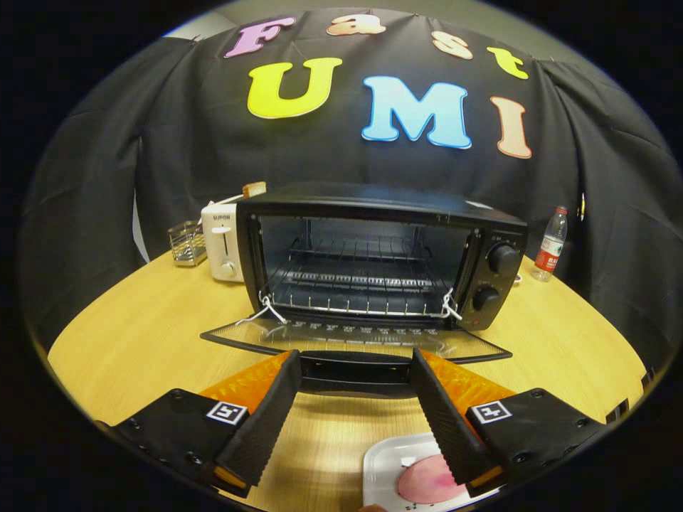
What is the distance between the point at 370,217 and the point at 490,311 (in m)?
0.202

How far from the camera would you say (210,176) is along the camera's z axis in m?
0.628

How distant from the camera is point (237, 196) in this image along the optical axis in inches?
19.07

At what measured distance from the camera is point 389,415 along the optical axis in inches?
6.49

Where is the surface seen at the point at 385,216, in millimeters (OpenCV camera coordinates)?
(41, -43, 210)

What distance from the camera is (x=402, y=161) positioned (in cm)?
60.4

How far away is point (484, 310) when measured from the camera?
0.230 meters

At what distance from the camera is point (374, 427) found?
151 mm

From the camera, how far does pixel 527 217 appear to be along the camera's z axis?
63.7 centimetres

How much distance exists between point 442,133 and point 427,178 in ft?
0.613

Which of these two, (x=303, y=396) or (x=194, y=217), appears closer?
(x=303, y=396)

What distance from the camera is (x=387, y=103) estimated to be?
0.532 m

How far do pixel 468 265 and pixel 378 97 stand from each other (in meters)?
0.643

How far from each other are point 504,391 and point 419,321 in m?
0.210

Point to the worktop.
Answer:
(134, 340)

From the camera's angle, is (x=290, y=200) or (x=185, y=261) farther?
(x=185, y=261)

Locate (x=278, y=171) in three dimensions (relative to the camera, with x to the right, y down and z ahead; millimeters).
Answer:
(-193, -290, 625)

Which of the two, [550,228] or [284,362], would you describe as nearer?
[284,362]

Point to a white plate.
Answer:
(383, 462)
